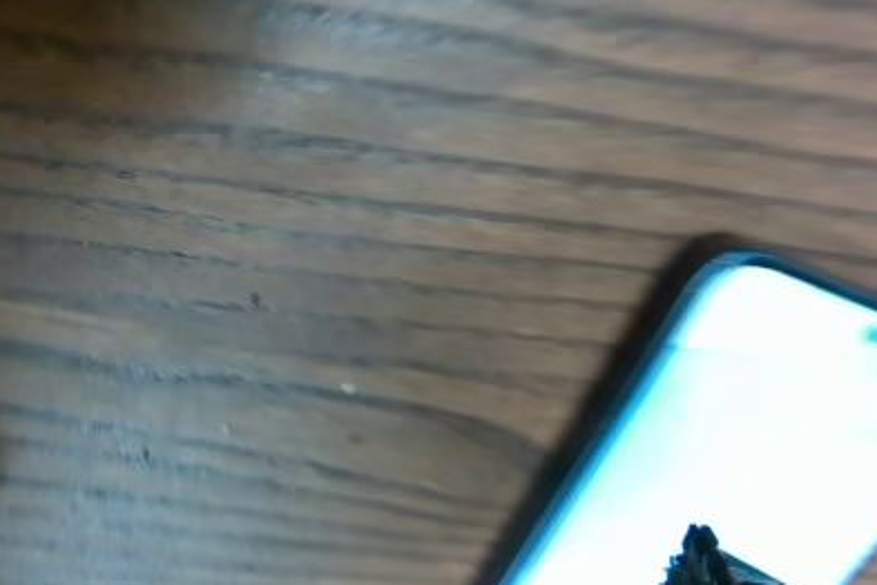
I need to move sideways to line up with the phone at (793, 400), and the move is 7.8 cm right.
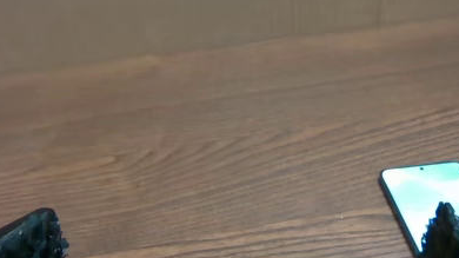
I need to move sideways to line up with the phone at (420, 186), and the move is 14.1 cm right.
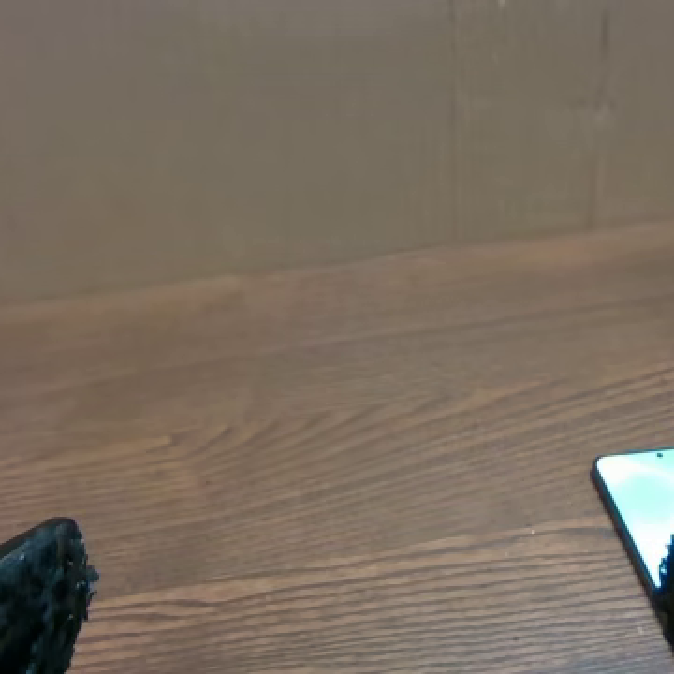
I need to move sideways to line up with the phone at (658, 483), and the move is 14.1 cm right.
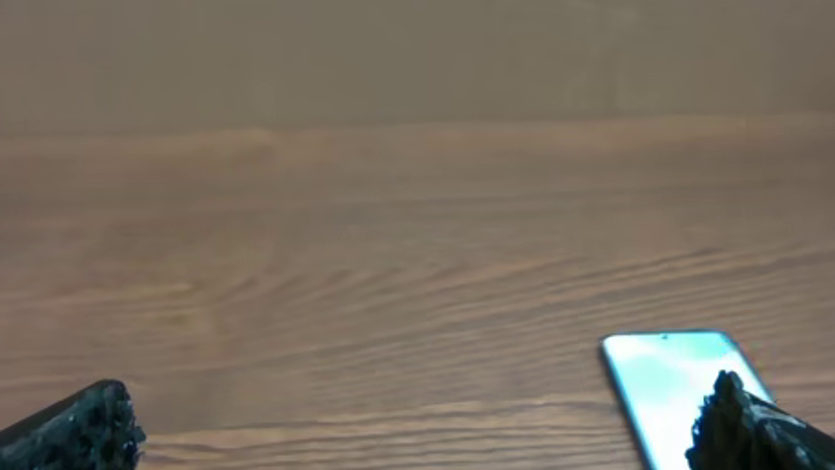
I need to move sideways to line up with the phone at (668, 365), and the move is 13.1 cm right.
